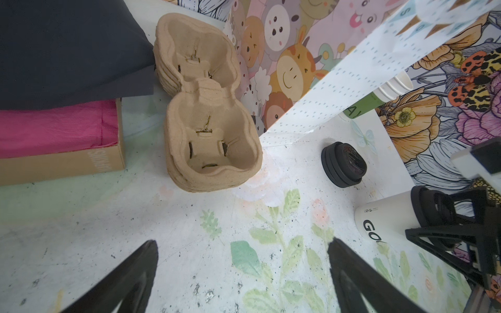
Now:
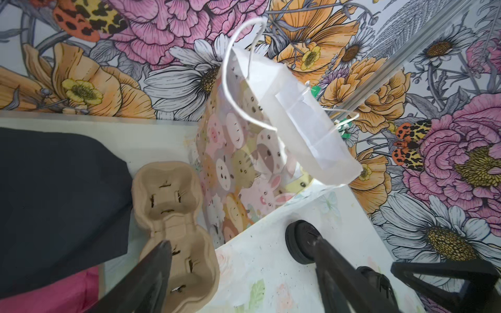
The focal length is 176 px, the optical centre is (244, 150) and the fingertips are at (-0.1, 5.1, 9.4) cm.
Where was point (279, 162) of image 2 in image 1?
out of view
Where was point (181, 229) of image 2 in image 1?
[218, 95]
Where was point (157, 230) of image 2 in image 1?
[188, 91]
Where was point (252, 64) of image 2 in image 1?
out of view
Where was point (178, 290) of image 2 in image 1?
[211, 165]
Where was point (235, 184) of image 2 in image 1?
[299, 28]
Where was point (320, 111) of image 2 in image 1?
out of view
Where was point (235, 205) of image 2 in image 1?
[294, 63]
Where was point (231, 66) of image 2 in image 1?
out of view
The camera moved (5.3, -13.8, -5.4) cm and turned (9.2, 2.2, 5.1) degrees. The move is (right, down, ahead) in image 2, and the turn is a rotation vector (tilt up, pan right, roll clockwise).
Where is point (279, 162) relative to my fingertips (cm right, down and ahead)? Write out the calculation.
Match in image 1: out of view, so can't triangulate
Depth ~ 18.2 cm
Right of the camera = (x - centre x) * depth / focal length = (279 - 244) * 18.2 / 176 = 3.6 cm
Down from the camera = (y - centre y) * depth / focal length = (162 - 150) * 18.2 / 176 = 1.2 cm
From the fingertips = (right, down, depth) - fingertips = (3.6, 1.2, 18.2) - (-0.1, 5.1, 9.4) = (3.7, -3.9, 8.8) cm
Would the fingertips close on that exact spot? no
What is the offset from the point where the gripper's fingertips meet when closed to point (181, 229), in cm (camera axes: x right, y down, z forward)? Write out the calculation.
Match in image 1: (218, 95)
Lens distortion: small, but non-square pixels can throw off triangulation
Depth ~ 27.2 cm
Right of the camera ~ -9.7 cm
Down from the camera ~ 11.3 cm
From the fingertips = (right, down, depth) - fingertips = (-9.7, 11.3, 27.2) - (-0.1, 5.1, 9.4) = (-9.6, 6.2, 17.8) cm
Would the fingertips close on that exact spot? no
